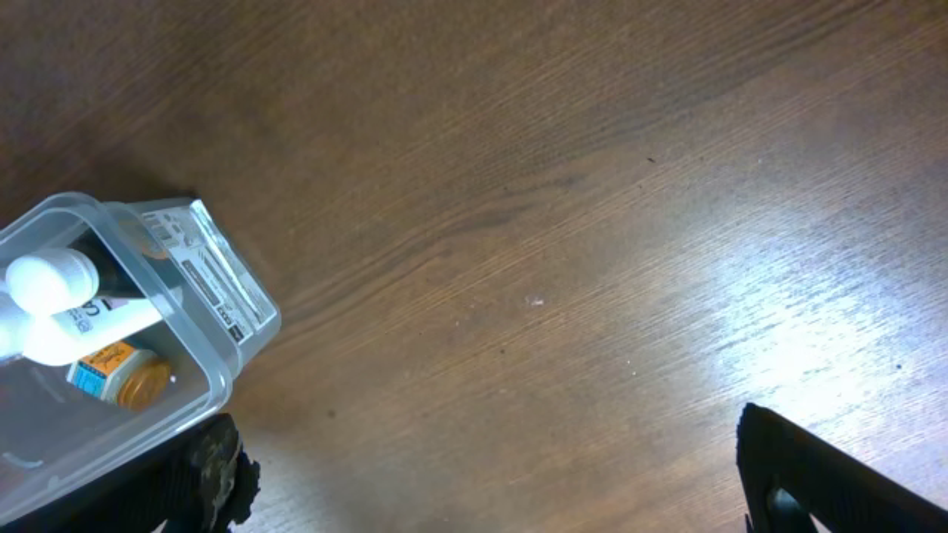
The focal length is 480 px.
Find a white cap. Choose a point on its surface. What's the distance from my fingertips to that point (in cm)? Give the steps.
Where the fingertips would meet: pixel (468, 441), depth ≈ 9.5 cm
White cap: pixel (54, 274), depth ≈ 22.3 cm
Ahead = object depth − fingertip depth = 22.3 − 9.5 = 12.8 cm
Right of the fingertips ≈ -19.4 cm
Down from the fingertips ≈ -3.0 cm
Distance = √(ahead² + right² + down²) = √(12.8² + (-19.4)² + (-3.0)²) = 23.4 cm
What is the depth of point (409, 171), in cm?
31.4
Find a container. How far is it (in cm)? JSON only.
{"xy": [70, 436], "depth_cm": 39.0}
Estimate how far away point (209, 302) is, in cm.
27.3
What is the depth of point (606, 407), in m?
0.348
